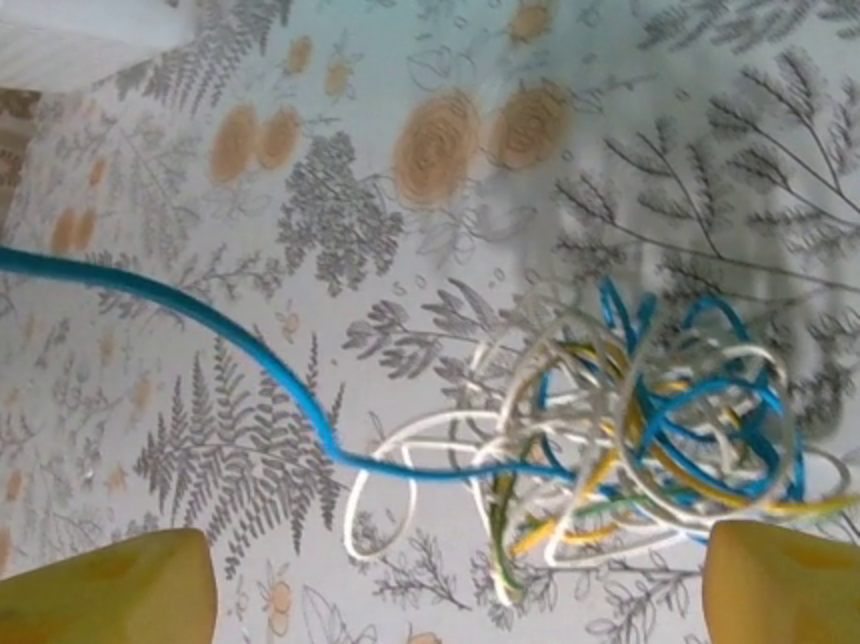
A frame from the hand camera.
Question: To centre the white basket @ (x=15, y=9) in view, should the wrist camera pan left or right?
Answer: left

Question: Which thirds line could the white basket @ (x=15, y=9) reach without crossing the centre of the frame: right or left?
Answer: left

